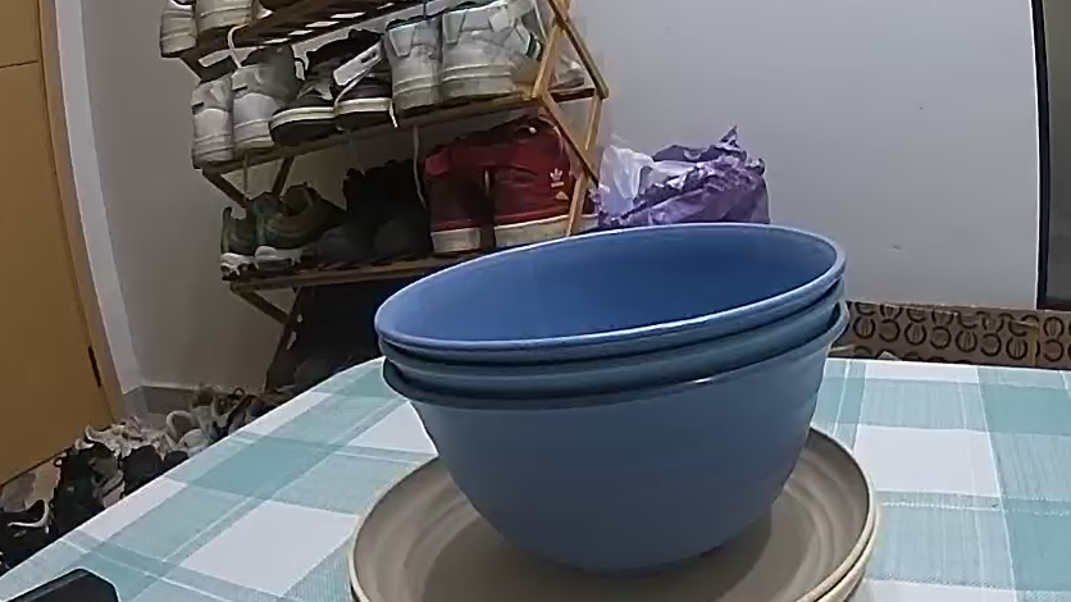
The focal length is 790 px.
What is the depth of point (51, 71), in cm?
156.7
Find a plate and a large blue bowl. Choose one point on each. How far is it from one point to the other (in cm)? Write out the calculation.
Plate: at (434, 578), depth ≈ 30.0 cm
Large blue bowl: at (592, 375), depth ≈ 20.8 cm
Gap across the image ≈ 9.7 cm
Depth gap = 30.0 - 20.8 = 9.2 cm
Straight-line distance = sqrt(gap across the image^2 + depth gap^2) = sqrt(9.7^2 + 9.2^2) = 13.4 cm
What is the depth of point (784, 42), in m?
1.032
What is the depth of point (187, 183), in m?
1.641
